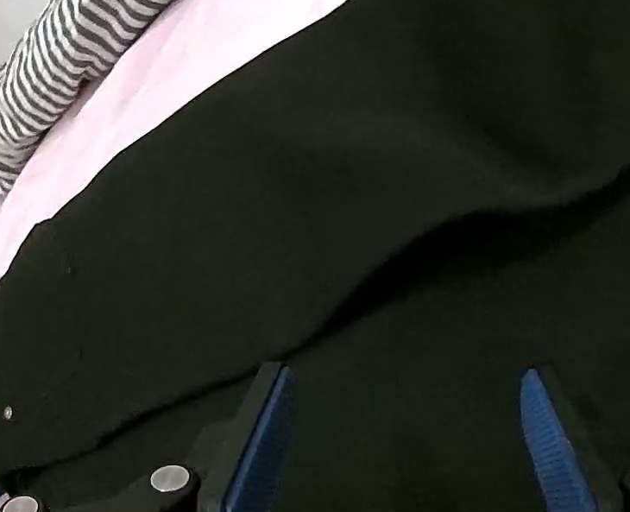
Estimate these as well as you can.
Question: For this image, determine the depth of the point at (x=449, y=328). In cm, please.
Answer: It's roughly 16.6 centimetres from the lens.

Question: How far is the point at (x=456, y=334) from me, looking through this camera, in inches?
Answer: It's about 6.4 inches away.

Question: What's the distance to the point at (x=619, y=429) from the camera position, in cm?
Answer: About 11.9 centimetres from the camera.

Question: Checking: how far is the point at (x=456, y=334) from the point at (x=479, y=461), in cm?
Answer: approx 4.1 centimetres

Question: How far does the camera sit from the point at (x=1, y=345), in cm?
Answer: It's about 34.7 centimetres away.

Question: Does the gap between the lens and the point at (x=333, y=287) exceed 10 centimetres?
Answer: Yes.

